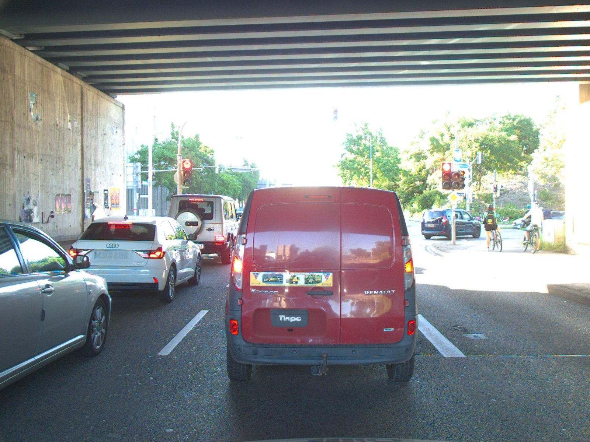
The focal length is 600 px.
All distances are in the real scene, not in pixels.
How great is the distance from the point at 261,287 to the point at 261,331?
34cm

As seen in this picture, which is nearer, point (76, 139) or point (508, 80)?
point (76, 139)

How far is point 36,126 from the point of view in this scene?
13.8m

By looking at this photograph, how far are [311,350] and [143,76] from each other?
14.5 meters

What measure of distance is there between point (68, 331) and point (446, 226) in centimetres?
2786

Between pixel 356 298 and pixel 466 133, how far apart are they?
229 feet

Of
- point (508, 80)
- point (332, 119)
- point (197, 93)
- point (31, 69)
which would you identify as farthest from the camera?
point (332, 119)

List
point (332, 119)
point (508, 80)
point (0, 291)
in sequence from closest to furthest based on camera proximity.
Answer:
point (0, 291) < point (508, 80) < point (332, 119)

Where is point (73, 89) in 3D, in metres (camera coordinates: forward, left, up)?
(15.95, 5.83, 3.30)

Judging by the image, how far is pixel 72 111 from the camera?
52.1 ft

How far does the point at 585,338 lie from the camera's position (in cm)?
744

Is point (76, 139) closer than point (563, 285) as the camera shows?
No

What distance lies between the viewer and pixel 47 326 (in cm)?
511

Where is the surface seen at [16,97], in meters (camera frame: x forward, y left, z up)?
(12.91, 5.90, 2.50)

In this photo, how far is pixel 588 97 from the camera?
1855 cm

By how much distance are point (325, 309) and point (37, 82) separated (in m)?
11.3

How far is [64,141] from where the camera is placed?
604 inches

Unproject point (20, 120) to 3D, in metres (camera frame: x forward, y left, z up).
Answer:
(13.11, 5.90, 2.07)

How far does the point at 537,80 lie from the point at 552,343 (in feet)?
41.8

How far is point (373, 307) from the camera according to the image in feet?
16.6

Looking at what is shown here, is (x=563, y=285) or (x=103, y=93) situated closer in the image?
(x=563, y=285)

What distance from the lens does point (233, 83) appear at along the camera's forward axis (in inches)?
721

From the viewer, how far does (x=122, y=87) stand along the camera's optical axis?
18.8m
